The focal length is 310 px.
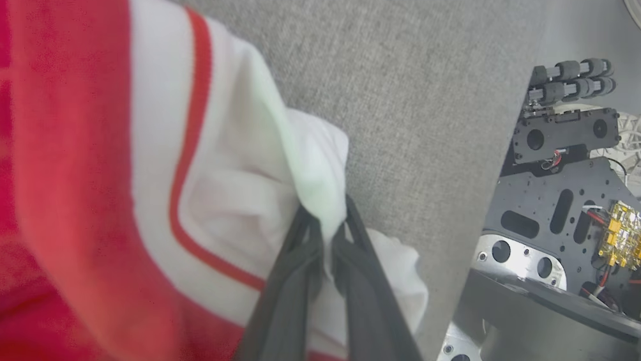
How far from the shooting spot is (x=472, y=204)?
143 mm

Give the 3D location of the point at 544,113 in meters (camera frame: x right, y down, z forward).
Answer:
(0.246, -0.074, 0.323)

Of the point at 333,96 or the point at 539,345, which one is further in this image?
the point at 539,345

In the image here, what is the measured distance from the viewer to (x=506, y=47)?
0.444 feet

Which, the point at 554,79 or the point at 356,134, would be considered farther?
the point at 554,79

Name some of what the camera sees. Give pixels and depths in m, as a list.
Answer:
- floor [578, 17]: 0.470 m

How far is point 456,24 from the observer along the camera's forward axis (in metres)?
0.12

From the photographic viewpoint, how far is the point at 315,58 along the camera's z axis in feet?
0.36

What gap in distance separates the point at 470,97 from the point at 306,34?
76 mm

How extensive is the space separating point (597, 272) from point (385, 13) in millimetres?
451

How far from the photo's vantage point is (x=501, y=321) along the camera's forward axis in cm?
27.7

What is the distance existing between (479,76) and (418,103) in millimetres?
35

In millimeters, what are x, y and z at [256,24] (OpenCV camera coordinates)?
(-21, -51, 103)

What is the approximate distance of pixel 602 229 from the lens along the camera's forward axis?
0.36 m

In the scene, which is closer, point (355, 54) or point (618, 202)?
point (355, 54)

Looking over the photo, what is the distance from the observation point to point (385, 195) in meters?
0.12

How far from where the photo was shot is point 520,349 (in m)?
0.25

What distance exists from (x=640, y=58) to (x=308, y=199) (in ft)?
2.37
